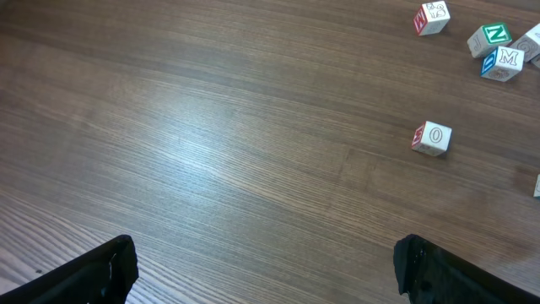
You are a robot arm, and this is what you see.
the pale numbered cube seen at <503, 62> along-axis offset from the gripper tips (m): 0.299
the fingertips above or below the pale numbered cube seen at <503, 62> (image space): below
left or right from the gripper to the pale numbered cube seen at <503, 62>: right
